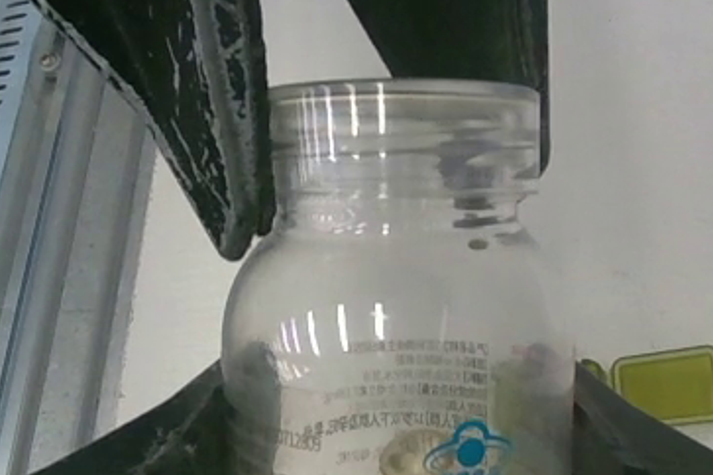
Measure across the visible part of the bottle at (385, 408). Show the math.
True size ≈ 4.5 cm
Edge pixels: (234, 408), (570, 408)
Size in pixels = 570 - 234 = 336 px
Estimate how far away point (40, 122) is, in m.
0.425
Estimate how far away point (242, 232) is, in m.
0.103
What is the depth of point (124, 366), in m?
0.350
